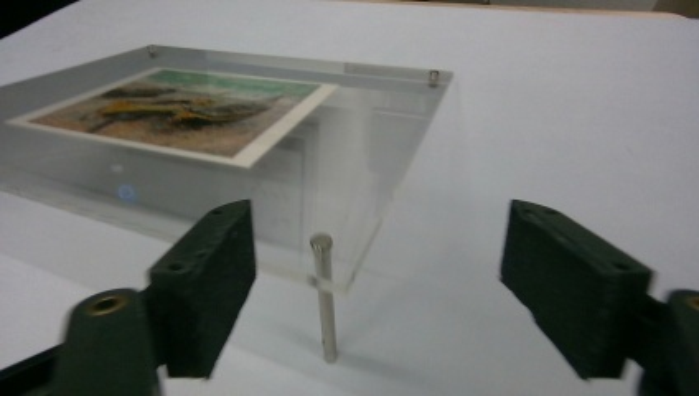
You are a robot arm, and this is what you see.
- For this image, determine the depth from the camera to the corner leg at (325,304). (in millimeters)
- About 144 mm
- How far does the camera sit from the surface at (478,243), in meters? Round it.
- About 0.19 m
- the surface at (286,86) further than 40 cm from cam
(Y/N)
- N
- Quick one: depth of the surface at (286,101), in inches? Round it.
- About 10 in
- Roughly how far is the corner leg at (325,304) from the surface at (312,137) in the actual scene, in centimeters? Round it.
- About 15 cm
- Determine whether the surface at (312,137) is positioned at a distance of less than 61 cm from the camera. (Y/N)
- Y
